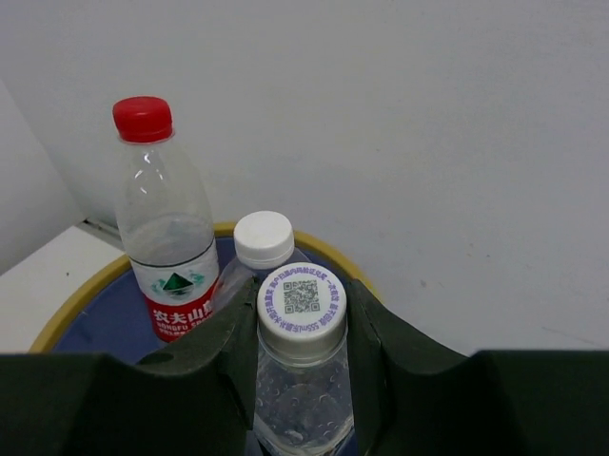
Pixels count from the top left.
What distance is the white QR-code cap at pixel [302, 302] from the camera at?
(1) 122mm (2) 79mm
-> 1
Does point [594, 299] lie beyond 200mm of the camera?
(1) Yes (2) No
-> 1
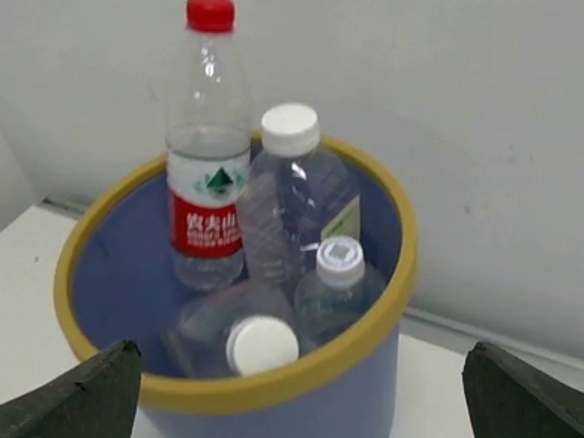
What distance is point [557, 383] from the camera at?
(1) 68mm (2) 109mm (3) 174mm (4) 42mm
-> 2
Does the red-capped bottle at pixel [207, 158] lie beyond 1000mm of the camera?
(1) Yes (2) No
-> 2
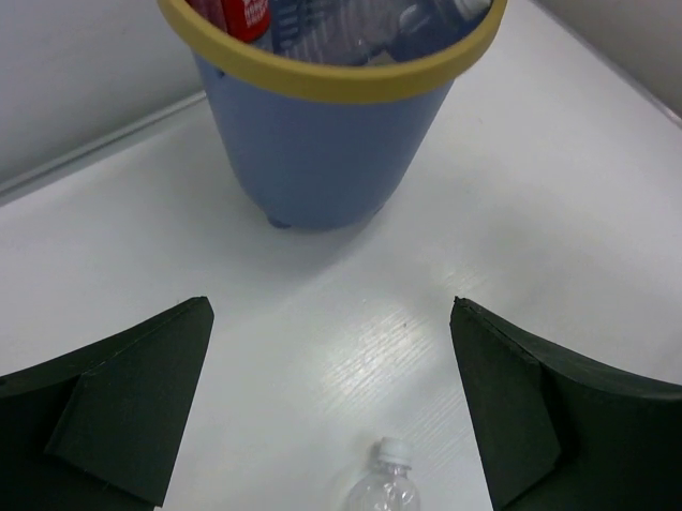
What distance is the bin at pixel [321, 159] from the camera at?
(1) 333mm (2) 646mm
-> 1
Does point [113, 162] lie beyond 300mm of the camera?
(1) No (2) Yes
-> 2
